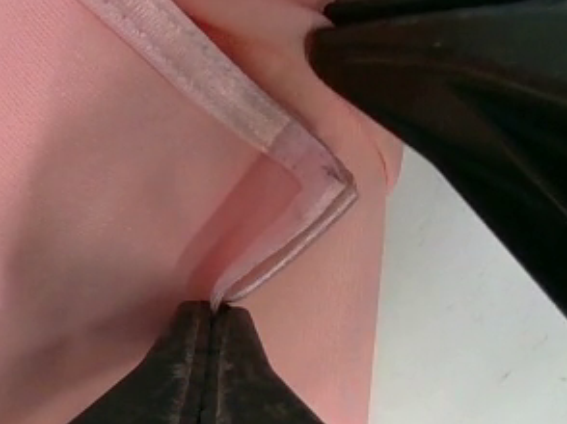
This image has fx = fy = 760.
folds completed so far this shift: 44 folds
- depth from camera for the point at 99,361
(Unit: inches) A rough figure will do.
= 5
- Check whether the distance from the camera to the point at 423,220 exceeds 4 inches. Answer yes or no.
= Yes
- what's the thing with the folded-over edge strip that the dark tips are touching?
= It's a piece of fabric with a hemmed or trimmed edge.
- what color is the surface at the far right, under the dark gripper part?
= pale grey-white
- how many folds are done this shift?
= 44 folds
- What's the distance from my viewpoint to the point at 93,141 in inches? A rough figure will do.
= 5
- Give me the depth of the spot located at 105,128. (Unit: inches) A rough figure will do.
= 5
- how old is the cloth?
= can't tell from the photo
